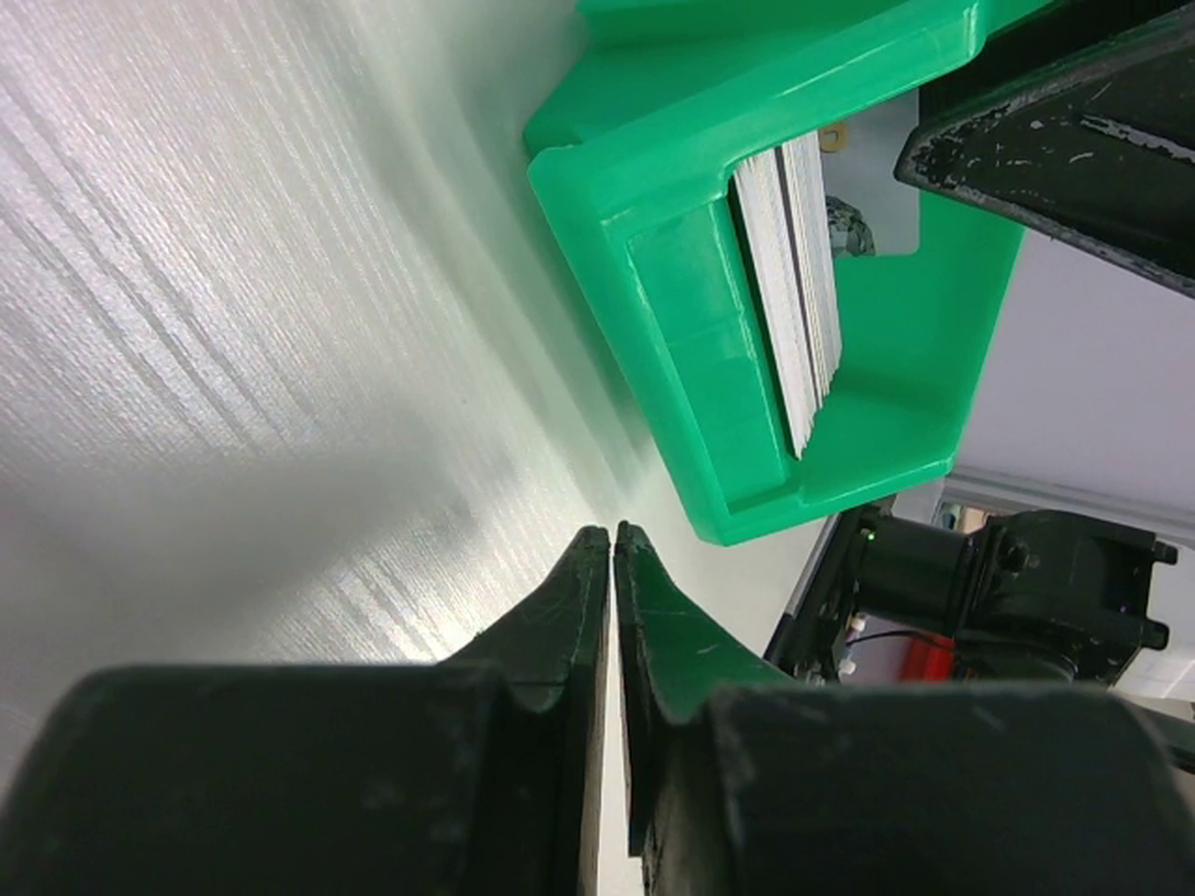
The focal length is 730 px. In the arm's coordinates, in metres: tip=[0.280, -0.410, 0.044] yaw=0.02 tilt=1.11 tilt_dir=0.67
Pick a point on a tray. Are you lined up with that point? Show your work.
Tray: pixel (691, 320)
Where the gripper would land if lowered straight down: (509, 516)
Offset right in the image ≈ 0.009 m
Offset up in the image ≈ 0.045 m
Image right, in the arm's axes = (cos(yaw), sin(yaw)) = (cos(0.02), sin(0.02)) = (1.000, 0.020)
Image up, in the arm's axes = (-sin(yaw), cos(yaw)) = (-0.020, 1.000)
Move = offset right * image right + offset up * image up = 0.009 * (1.000, 0.020) + 0.045 * (-0.020, 1.000) = (0.008, 0.045) m
Target = tip + move = (0.280, -0.410) + (0.008, 0.045) = (0.288, -0.365) m
Length of the move = sqrt(0.008^2 + 0.045^2) = 0.046 m
Lined up (within 0.02 m)? 0.046 >= 0.02, so no
